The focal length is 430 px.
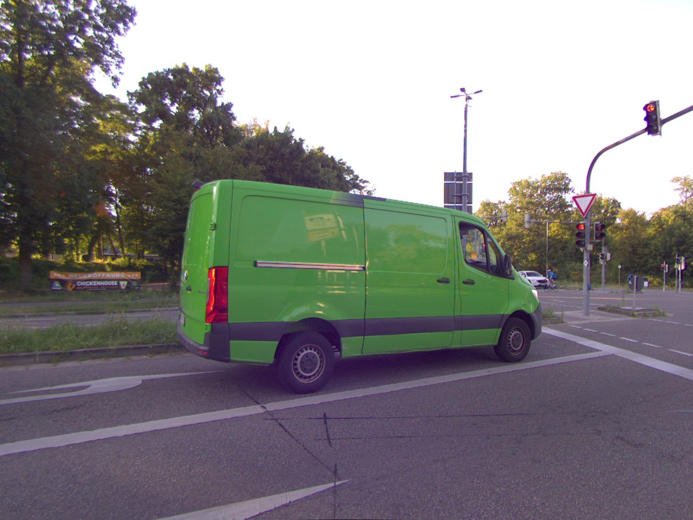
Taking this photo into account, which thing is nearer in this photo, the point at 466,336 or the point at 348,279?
the point at 348,279

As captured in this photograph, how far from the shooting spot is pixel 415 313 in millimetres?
5774

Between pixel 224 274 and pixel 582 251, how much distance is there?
257 ft

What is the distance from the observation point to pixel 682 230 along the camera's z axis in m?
56.8

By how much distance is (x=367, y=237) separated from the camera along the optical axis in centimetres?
540

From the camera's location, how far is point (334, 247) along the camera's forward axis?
16.9 ft

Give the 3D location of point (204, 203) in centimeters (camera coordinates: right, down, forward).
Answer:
(-153, -59, 462)

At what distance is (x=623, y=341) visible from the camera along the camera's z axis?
853 cm

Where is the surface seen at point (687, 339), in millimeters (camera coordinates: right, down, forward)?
(7189, 1598, 8862)

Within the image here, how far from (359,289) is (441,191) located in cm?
2878

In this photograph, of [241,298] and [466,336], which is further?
[466,336]

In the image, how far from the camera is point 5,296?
706 inches

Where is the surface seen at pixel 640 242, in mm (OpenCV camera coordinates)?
(43510, -2414, 62402)

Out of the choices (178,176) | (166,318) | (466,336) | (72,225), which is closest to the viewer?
(466,336)

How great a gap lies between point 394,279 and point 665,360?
4804mm

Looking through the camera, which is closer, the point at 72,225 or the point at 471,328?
the point at 471,328

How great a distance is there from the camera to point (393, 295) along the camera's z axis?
5.54m

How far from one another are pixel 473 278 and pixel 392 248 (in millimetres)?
1500

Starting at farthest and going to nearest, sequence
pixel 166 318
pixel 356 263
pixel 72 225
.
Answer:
pixel 72 225 > pixel 166 318 > pixel 356 263

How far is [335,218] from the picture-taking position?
17.1 feet

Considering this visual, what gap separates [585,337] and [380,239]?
603 centimetres

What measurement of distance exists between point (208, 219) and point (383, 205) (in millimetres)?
2248

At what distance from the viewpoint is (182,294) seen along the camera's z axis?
5.08 m
